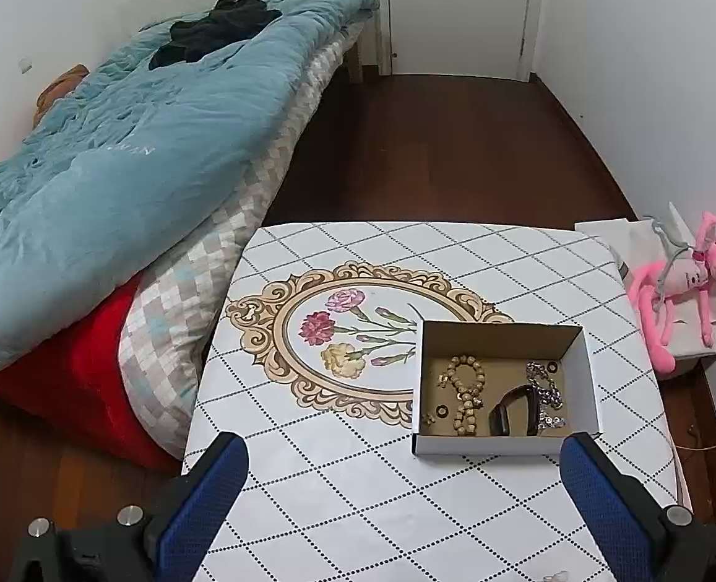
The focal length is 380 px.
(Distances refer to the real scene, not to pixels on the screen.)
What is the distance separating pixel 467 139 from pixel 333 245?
125.8 centimetres

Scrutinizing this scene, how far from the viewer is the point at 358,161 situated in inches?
57.75

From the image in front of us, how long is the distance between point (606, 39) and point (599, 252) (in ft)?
4.076

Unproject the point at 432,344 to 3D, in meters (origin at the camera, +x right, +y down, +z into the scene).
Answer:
(0.080, 0.058, 0.401)

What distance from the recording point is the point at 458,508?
0.315 m

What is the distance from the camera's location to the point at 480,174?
1.362 m

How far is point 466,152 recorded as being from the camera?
4.805 ft

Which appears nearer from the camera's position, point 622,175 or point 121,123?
point 121,123

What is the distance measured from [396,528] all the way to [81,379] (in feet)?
1.550

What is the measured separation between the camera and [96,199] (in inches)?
17.00

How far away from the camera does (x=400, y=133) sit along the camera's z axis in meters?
1.589

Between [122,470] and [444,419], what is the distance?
85.6cm

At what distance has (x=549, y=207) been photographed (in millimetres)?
1223

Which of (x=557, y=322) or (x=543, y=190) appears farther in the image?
(x=543, y=190)

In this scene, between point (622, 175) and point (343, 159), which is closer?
point (622, 175)

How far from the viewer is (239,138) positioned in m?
0.599

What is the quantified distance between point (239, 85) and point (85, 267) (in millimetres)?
480

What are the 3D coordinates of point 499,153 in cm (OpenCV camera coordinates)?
(58.0, -59.4, 145.3)

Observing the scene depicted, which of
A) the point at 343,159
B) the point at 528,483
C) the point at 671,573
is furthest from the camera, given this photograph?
the point at 343,159

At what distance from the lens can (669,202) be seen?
2.496 ft

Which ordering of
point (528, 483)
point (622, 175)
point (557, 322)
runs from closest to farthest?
point (528, 483), point (557, 322), point (622, 175)

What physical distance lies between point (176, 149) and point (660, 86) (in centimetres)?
130.1

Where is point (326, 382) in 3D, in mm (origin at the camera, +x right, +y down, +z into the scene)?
(-37, 102, 419)
